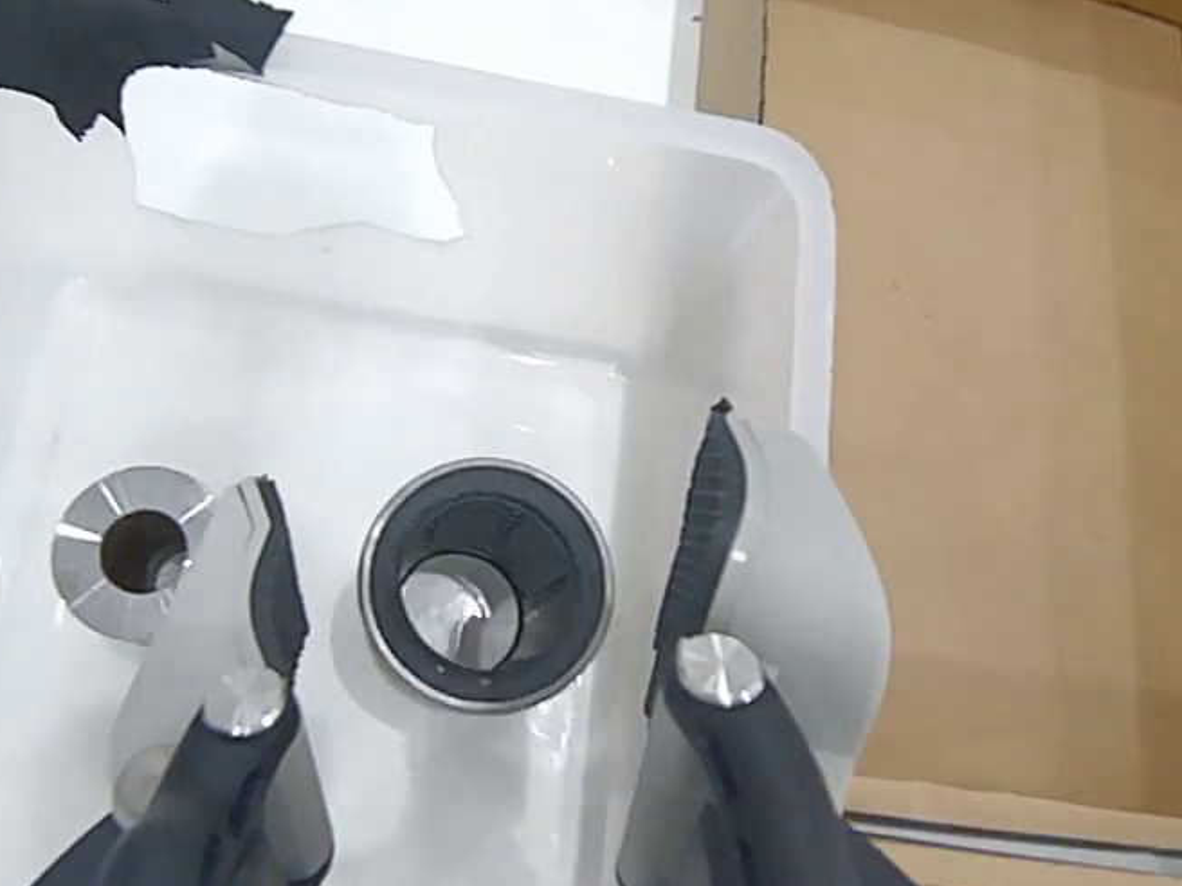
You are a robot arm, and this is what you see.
the black-rimmed bearing at [481, 573] est. width = 5.1 centimeters
distance camera to the black-rimmed bearing at [481, 573] = 20.7 centimeters
